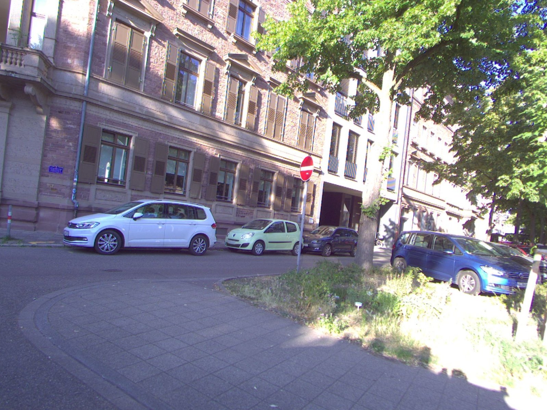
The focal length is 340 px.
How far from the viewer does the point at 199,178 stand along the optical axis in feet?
50.5

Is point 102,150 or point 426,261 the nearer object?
point 426,261

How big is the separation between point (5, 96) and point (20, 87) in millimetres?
550

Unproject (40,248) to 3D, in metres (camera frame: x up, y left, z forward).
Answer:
(-1.18, 6.49, 9.39)

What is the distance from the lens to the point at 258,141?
17.9 m

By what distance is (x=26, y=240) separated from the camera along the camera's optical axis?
32.8 ft

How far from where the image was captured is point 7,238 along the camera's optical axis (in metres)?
9.45

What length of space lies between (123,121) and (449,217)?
126 ft

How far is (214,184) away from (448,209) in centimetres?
3301

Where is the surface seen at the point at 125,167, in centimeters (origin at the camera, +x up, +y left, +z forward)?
(143, 578, 1331)

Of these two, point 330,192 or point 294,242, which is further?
point 330,192

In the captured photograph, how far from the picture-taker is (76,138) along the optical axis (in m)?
12.0

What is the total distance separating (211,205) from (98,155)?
208 inches

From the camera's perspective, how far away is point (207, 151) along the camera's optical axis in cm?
1572

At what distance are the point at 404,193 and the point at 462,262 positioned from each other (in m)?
22.1

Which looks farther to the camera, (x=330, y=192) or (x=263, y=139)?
(x=330, y=192)

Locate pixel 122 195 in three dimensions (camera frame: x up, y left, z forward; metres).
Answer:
(0.33, 5.85, 13.13)

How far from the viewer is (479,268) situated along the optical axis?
28.9 feet

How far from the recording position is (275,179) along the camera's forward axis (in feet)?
62.1

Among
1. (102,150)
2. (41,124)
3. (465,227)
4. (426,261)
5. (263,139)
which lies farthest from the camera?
(465,227)

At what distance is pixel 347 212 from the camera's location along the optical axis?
32.7 meters

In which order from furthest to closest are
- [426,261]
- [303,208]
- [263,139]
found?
[303,208], [263,139], [426,261]

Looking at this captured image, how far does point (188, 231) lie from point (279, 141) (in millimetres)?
9715
